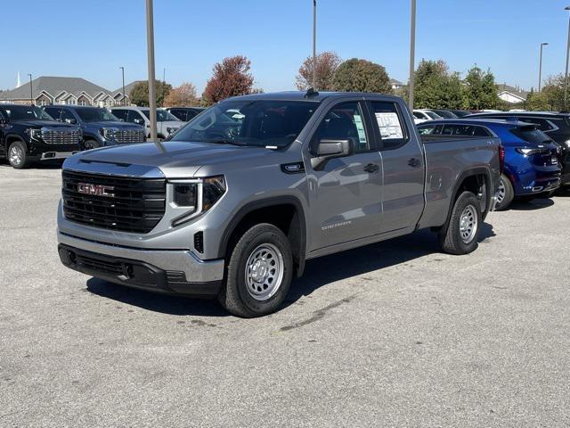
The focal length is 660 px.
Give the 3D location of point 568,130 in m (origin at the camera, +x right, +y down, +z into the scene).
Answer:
(5.85, -1.72, 13.59)

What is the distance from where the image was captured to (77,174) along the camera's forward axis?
554 cm

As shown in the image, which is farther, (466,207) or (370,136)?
(466,207)

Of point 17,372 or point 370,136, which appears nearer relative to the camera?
point 17,372

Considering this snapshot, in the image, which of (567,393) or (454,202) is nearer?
(567,393)

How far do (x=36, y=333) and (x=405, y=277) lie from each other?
3755 millimetres

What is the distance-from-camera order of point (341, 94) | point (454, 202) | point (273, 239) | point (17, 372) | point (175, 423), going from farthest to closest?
1. point (454, 202)
2. point (341, 94)
3. point (273, 239)
4. point (17, 372)
5. point (175, 423)

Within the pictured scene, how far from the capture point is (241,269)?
207 inches

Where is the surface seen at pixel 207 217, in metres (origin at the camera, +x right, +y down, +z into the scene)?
(-0.59, 0.02, 4.98)

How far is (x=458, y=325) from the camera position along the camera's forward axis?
5.43 m

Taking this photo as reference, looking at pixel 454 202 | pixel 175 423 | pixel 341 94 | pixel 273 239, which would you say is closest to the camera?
pixel 175 423

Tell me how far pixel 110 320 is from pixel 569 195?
39.7 feet

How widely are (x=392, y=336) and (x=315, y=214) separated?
1313 mm

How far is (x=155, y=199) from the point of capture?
501 cm

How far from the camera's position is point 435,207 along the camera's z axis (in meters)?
7.54

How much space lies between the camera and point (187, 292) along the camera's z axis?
5.07 meters

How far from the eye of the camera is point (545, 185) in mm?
11875

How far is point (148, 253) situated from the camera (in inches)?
197

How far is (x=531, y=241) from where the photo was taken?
30.2ft

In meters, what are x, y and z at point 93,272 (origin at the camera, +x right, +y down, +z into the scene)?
(-1.57, 0.48, 5.41)

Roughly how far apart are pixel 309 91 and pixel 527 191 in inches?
262

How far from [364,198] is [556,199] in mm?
9124

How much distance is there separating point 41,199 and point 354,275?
7.59 meters
